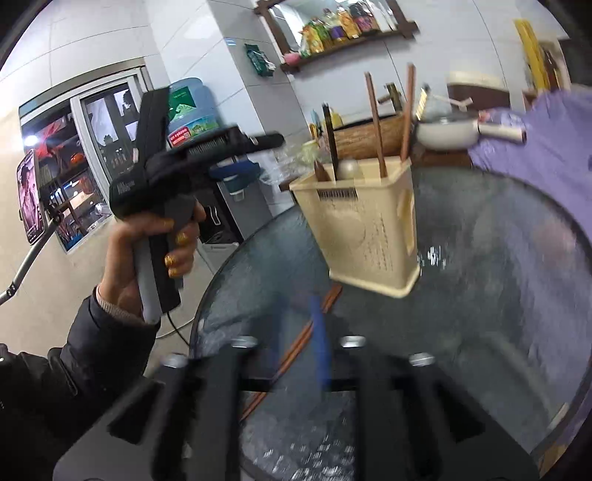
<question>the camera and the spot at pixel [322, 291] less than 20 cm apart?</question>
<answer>no</answer>
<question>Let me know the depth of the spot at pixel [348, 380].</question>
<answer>6.4 cm</answer>
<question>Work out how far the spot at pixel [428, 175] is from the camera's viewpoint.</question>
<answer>53.4 cm</answer>
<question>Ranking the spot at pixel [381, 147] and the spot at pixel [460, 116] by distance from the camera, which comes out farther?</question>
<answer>the spot at pixel [460, 116]</answer>
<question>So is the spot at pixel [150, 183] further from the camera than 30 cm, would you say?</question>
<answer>no</answer>
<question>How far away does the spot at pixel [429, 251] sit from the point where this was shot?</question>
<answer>30.7 cm</answer>
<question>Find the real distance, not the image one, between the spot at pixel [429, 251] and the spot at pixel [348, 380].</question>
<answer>30.9 cm</answer>
